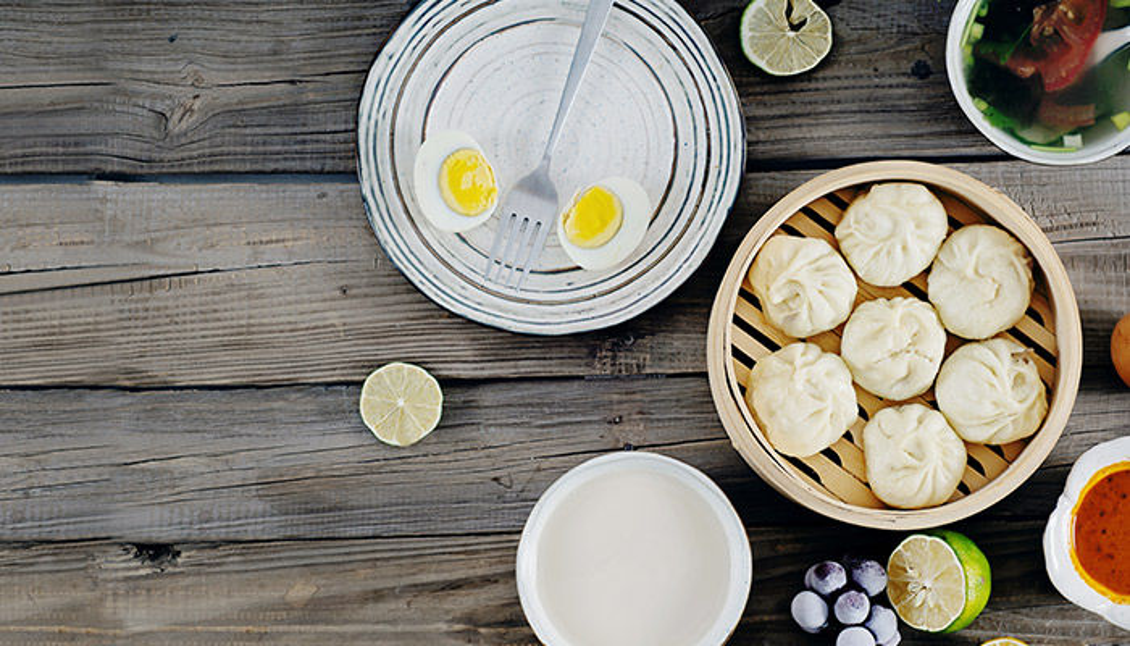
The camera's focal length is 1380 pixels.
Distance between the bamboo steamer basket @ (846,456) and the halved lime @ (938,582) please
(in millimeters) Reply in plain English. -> Straight-line distance, the bamboo steamer basket @ (846,456) to the halved lime @ (938,582): 83 millimeters.
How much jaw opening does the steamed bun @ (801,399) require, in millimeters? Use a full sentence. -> Edge to edge, the steamed bun @ (801,399) spans 58 millimeters.
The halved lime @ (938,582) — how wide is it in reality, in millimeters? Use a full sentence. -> The real-world width of the halved lime @ (938,582) is close to 55 millimeters.
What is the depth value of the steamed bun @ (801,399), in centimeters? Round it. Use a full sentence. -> The steamed bun @ (801,399) sits 73 centimeters from the camera.
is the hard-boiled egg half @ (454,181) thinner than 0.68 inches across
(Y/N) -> N.
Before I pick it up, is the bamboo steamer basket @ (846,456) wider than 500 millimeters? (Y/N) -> N.
